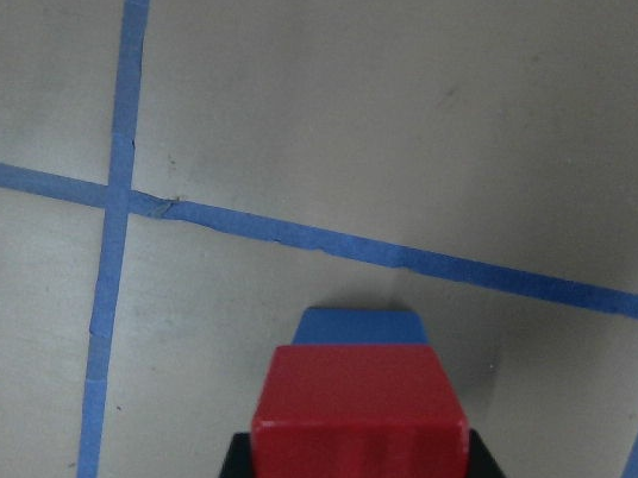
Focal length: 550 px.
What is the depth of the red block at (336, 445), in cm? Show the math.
True size ~ 5.0 cm
Edge pixels: (252, 445), (467, 445)
Apparent size = 467 - 252 = 215 px
Distance from the camera = focal length * true size / apparent size = 550 * 5.0 / 215 = 12.8 cm
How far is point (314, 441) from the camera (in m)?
0.128
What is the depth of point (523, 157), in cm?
21.1
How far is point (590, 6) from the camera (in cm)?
19.7
